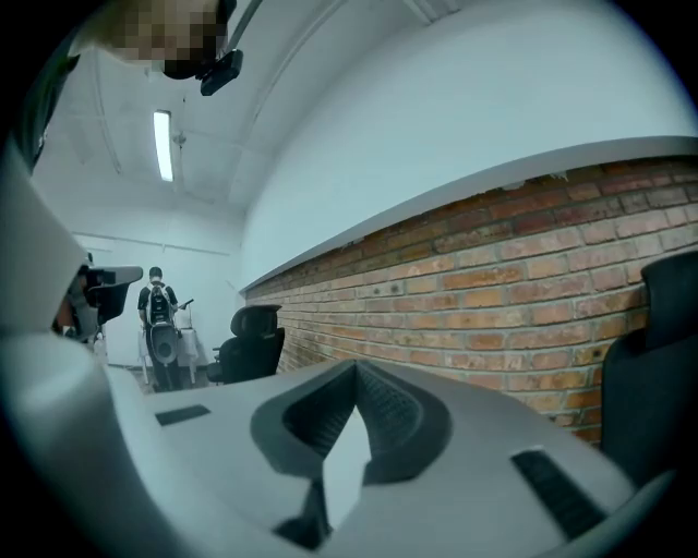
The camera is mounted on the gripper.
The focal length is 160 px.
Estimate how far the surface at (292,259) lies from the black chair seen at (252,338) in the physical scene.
Roughly 49.5 cm.
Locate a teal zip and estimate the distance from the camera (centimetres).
I can't answer that: there isn't a teal zip in the photo.
